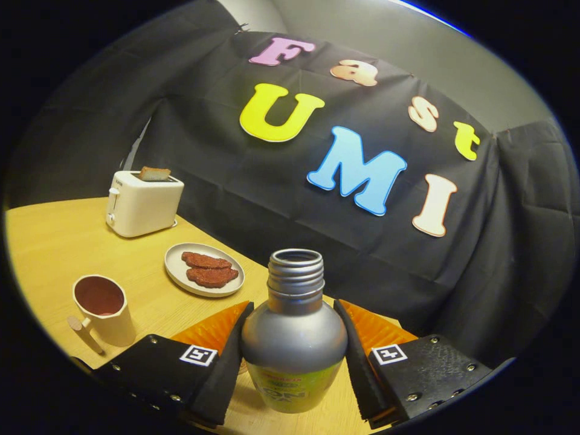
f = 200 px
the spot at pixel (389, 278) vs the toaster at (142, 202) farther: the spot at pixel (389, 278)
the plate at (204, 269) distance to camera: 16.5 inches
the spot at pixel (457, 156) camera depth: 24.7 inches
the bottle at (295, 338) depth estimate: 3.2 inches
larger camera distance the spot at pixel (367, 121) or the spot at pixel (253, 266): the spot at pixel (367, 121)
